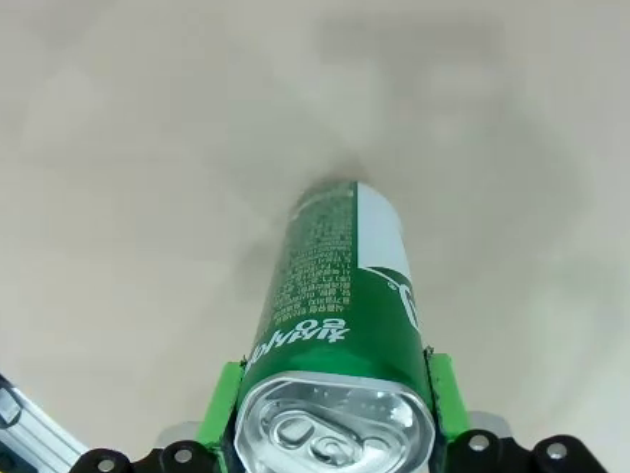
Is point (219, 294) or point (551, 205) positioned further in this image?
point (219, 294)

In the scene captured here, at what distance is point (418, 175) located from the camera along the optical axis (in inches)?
9.88

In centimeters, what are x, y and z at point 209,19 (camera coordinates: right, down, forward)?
(-5.0, -10.2, 23.1)

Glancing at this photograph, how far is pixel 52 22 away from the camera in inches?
9.21

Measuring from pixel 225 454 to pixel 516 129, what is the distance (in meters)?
0.20

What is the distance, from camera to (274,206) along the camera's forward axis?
0.856ft

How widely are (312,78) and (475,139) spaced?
83mm

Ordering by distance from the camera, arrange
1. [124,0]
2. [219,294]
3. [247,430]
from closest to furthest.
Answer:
[247,430] → [124,0] → [219,294]

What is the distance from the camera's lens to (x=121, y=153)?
0.26 metres

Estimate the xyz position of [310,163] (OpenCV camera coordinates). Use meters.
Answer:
(-0.002, -0.035, 0.253)

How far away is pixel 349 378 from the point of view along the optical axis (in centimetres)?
10.9

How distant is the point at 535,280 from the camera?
0.27m

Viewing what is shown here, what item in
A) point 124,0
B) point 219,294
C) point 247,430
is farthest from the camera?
point 219,294

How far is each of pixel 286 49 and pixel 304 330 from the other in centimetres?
15.8

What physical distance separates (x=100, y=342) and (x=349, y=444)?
22.8 centimetres

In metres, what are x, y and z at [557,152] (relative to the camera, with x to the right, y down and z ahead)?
(0.120, -0.042, 0.242)

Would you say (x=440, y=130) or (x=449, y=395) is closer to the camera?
(x=449, y=395)

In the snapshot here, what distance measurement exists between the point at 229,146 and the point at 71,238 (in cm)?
10.7

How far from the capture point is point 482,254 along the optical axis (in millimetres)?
263

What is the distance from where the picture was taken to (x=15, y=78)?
0.24 meters

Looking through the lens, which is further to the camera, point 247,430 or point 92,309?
point 92,309

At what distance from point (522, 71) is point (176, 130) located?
0.17 m

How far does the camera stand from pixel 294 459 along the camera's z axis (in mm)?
116
